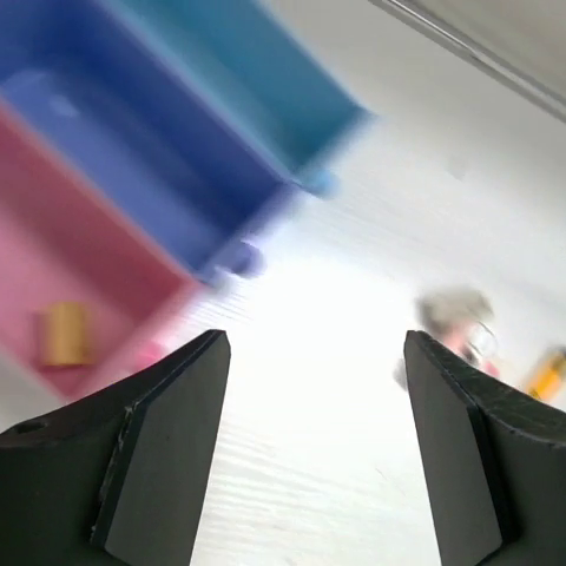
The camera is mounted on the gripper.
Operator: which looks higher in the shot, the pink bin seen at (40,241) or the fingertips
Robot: the pink bin seen at (40,241)
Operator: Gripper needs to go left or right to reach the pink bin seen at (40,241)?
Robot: left
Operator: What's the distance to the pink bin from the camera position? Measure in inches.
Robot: 10in
